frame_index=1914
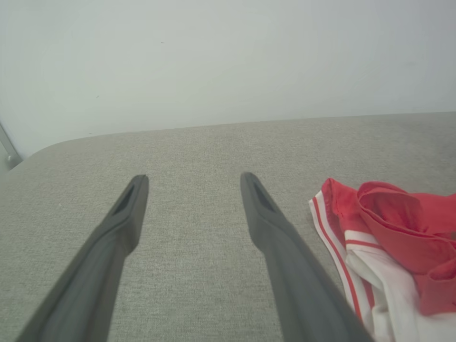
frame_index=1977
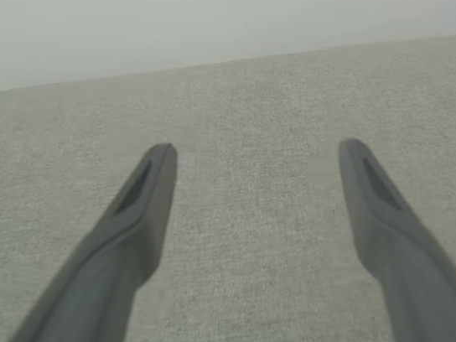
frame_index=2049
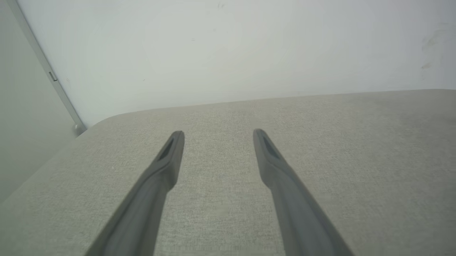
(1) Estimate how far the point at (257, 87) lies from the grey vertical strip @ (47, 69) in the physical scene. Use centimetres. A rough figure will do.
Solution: I get 78 cm.
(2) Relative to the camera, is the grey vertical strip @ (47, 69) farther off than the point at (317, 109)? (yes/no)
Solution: yes
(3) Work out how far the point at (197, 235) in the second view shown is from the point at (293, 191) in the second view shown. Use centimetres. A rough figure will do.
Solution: They're about 6 cm apart.
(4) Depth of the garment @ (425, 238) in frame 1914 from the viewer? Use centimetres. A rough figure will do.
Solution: It's 16 cm away.
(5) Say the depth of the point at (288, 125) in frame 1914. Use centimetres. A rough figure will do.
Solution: About 46 cm.
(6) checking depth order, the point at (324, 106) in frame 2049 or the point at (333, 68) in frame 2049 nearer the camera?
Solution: The point at (324, 106) in frame 2049 is nearer.
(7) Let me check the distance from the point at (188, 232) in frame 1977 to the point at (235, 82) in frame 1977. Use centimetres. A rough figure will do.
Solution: It comes to 18 cm.
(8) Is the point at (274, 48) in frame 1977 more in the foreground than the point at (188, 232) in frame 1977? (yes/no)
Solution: no
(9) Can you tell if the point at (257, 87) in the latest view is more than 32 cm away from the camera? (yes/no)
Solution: yes
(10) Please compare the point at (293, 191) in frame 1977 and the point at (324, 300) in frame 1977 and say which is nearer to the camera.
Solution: That's the point at (324, 300) in frame 1977.
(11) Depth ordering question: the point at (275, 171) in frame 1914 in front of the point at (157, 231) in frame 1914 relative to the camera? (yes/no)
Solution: no
